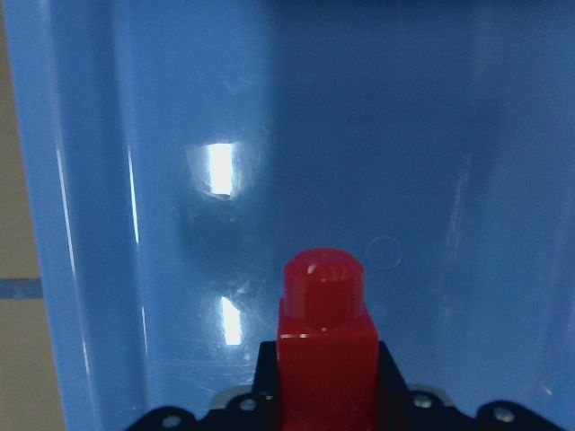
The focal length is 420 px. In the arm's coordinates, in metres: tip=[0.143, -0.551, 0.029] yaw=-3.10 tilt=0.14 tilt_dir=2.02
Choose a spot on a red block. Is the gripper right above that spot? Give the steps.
Red block: at (323, 345)
Spot straight below the gripper: (322, 366)
Error right in the image ≈ -0.004 m
Error up in the image ≈ 0.027 m
Image right, in the arm's axes = (cos(yaw), sin(yaw)) = (cos(-3.10), sin(-3.10)) = (-0.999, -0.042)
Image up, in the arm's axes = (-sin(yaw), cos(yaw)) = (0.042, -0.999)
Move = error right × image right + error up × image up = -0.004 × (-0.999, -0.042) + 0.027 × (0.042, -0.999) = (0.005, -0.027) m
Target = tip + move = (0.143, -0.551) + (0.005, -0.027) = (0.148, -0.578) m
Length of the move = √(0.005² + (-0.027)²) = 0.027 m
Lined up (within 0.02 m)? 0.027 ≥ 0.02, so no
